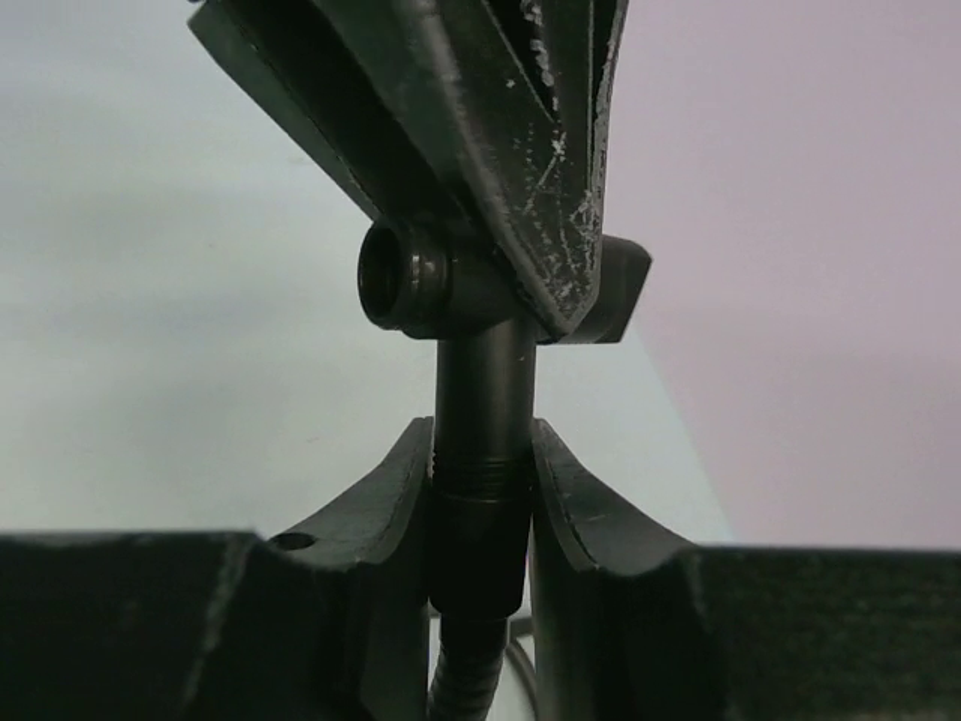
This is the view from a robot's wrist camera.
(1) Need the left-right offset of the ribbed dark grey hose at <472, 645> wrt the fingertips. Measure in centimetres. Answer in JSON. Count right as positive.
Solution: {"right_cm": -0.2}
